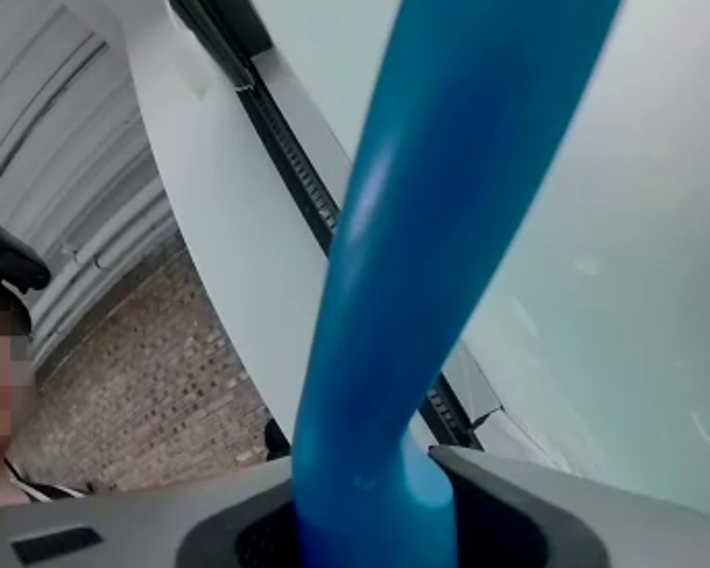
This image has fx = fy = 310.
line length the surface at (x=232, y=191) to the surface at (x=195, y=162):
12.6 cm
further back: the surface at (x=162, y=363) or the surface at (x=321, y=119):
The surface at (x=162, y=363)
the surface at (x=541, y=486)-the surface at (x=195, y=162) closer to camera:
The surface at (x=541, y=486)
the surface at (x=191, y=125) z distance from camera:
63.4 cm
the surface at (x=232, y=191) distance to camera:
59.5 cm
